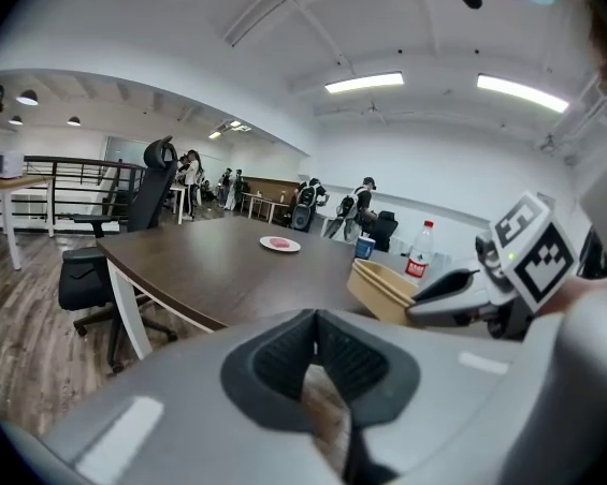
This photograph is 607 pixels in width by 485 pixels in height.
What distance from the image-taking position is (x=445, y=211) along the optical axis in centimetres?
233.3

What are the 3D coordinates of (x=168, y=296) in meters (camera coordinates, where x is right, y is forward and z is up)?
(-0.226, 0.224, -0.094)

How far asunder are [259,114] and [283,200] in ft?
7.610

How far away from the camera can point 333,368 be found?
83 millimetres

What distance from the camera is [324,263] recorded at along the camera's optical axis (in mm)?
541

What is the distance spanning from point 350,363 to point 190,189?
3.821 metres

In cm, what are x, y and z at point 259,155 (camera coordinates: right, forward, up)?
(-146.7, 478.9, 285.5)

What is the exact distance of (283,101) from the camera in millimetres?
2637

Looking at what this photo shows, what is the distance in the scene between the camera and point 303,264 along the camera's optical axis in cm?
49.3

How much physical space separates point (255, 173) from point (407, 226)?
464.6cm

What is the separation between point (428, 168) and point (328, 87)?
89.79 inches

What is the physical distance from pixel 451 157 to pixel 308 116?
321.6cm

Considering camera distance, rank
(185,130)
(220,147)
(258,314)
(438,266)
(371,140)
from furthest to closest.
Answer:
(220,147)
(185,130)
(371,140)
(438,266)
(258,314)

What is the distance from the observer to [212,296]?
26.1cm

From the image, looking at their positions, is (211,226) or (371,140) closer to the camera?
(211,226)

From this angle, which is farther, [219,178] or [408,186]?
[219,178]

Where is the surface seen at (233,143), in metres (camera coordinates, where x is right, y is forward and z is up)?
(-2.581, 5.040, 3.581)

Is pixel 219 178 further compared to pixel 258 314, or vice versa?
pixel 219 178

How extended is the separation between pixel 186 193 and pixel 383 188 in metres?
4.033

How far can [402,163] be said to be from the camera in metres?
2.650

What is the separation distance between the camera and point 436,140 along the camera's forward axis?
2177 millimetres

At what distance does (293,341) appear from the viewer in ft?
0.273

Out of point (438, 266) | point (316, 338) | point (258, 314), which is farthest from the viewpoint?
point (438, 266)
